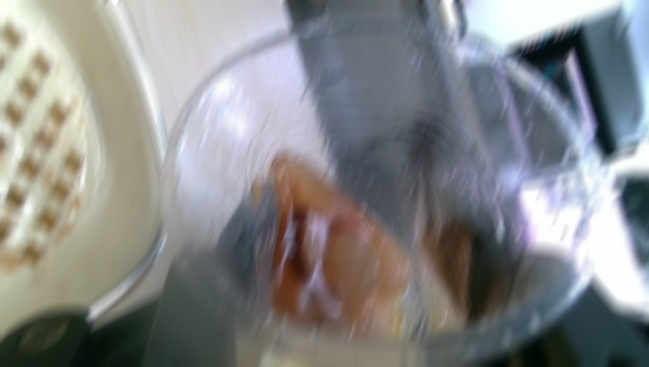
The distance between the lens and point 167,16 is 308 mm.
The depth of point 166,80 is 292 mm.
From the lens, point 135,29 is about 278 mm away.
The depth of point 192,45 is 325 mm.
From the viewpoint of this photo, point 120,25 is 268 mm away.
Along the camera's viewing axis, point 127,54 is 265 mm out.
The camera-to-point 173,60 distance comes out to 304 mm.
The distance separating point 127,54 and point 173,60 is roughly 44 mm.
